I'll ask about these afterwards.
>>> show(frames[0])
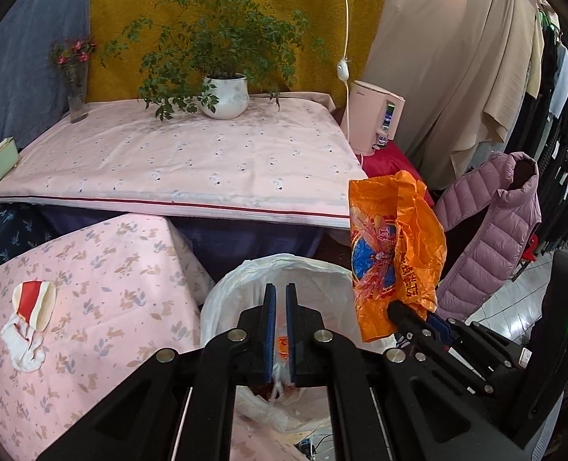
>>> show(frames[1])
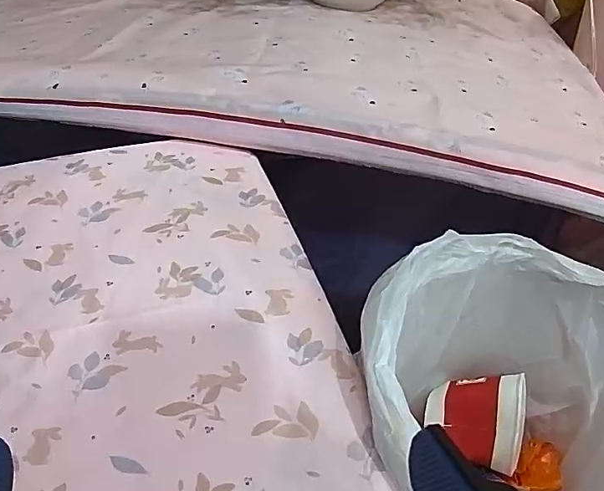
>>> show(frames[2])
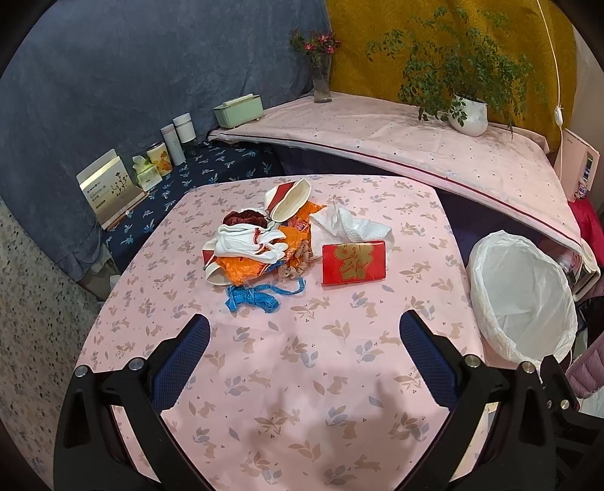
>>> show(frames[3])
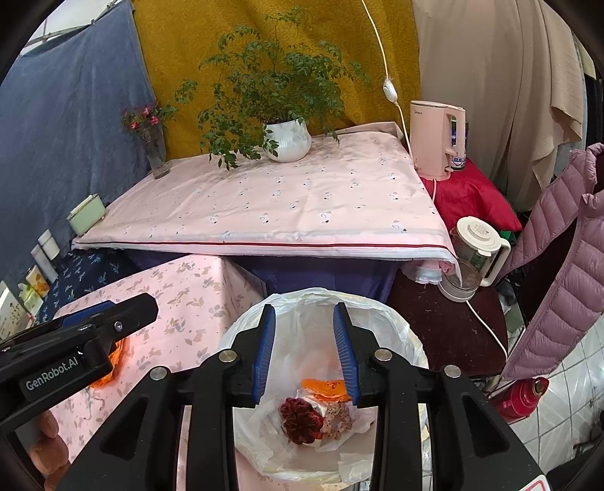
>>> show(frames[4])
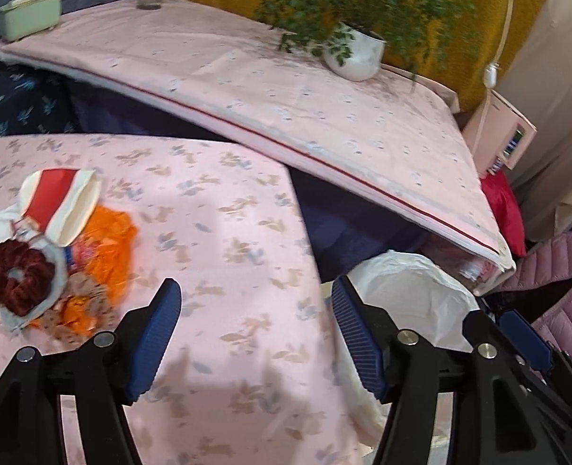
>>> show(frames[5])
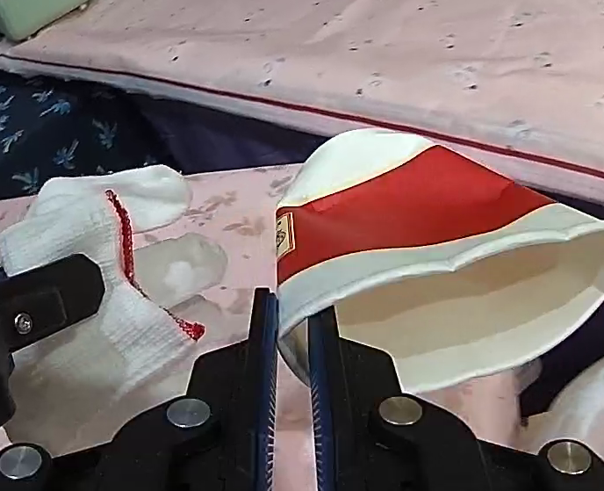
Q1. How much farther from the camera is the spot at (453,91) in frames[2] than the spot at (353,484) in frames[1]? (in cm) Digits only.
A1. 34.9

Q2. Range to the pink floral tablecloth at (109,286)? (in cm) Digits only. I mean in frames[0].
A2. 28.1

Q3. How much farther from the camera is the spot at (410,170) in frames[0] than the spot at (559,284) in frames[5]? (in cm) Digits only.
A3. 58.0

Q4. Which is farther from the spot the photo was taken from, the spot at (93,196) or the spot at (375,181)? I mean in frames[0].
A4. spot at (93,196)

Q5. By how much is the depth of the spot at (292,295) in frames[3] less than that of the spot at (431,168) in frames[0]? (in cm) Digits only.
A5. 59.2

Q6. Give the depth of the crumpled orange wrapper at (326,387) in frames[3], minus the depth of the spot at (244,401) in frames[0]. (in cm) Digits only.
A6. 17.7

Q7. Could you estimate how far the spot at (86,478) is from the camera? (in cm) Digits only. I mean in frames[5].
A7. 7.4

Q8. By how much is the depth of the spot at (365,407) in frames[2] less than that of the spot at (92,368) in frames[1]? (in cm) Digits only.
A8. 7.1

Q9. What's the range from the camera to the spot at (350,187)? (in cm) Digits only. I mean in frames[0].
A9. 22.2

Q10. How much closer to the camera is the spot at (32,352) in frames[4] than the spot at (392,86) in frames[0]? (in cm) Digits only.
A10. 67.4

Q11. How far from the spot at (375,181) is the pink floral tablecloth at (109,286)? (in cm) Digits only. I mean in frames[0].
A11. 38.9

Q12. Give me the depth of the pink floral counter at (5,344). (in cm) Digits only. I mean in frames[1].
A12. 27.7

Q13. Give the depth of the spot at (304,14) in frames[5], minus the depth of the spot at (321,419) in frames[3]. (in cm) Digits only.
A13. 29.8

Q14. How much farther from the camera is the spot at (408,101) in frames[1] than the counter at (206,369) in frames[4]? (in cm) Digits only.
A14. 26.2

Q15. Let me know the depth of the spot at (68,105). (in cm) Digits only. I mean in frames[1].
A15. 47.1

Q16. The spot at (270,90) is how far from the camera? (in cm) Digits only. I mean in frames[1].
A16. 48.0

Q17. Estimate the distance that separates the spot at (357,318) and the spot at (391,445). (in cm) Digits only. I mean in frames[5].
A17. 8.5

